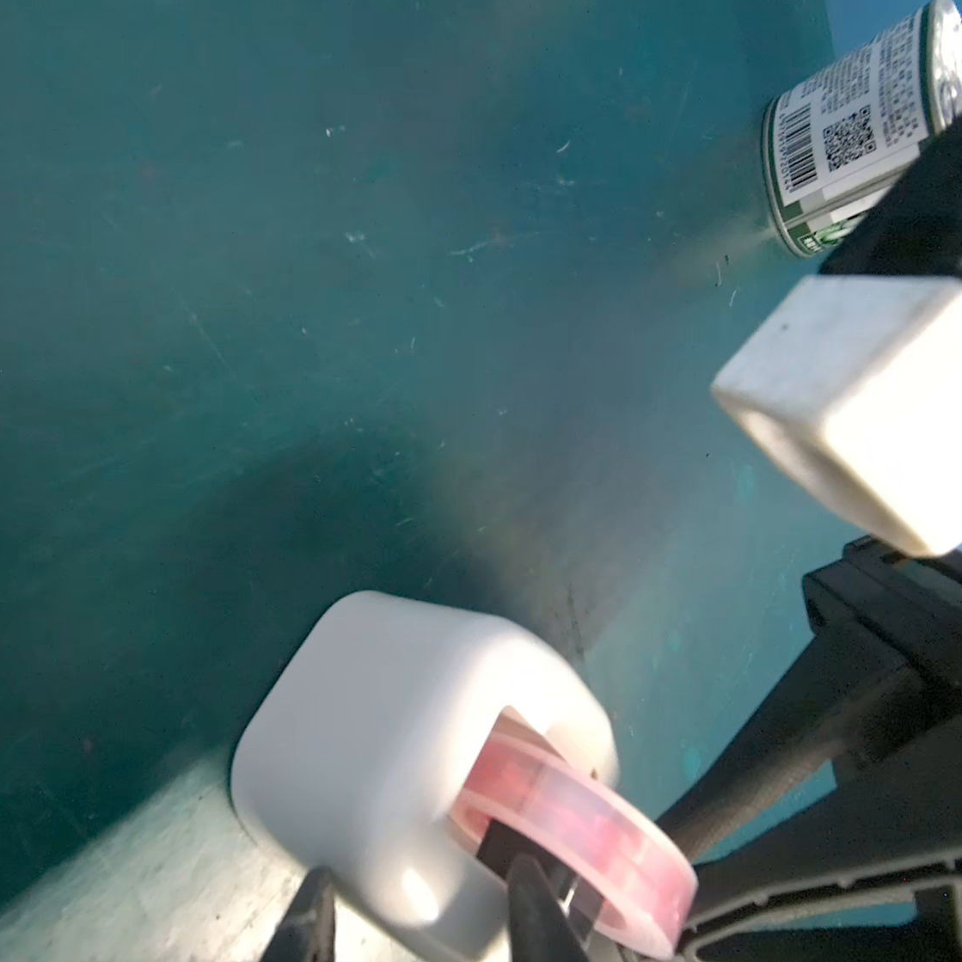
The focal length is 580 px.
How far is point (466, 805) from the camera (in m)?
0.097
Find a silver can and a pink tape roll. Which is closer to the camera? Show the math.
Silver can: pixel (866, 136), depth ≈ 23.3 cm
Pink tape roll: pixel (579, 834), depth ≈ 9.4 cm
Comparison: 9.4 < 23.3
Closer to the camera: pink tape roll
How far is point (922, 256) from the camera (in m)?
0.070
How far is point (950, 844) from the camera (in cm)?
10.1
